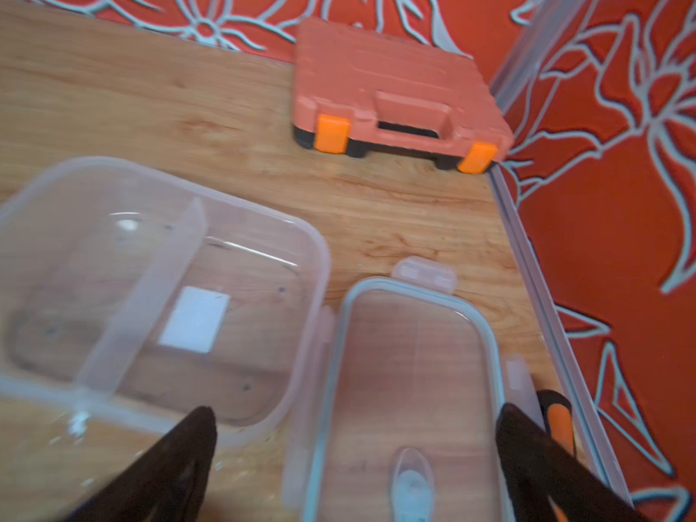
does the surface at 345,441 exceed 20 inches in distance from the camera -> No.
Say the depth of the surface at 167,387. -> The depth is 20 centimetres.
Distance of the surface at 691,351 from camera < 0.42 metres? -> Yes.
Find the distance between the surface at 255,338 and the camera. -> Around 23 centimetres.
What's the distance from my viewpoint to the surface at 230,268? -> It's about 25 centimetres away.
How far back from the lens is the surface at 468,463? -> Roughly 22 centimetres from the viewpoint.
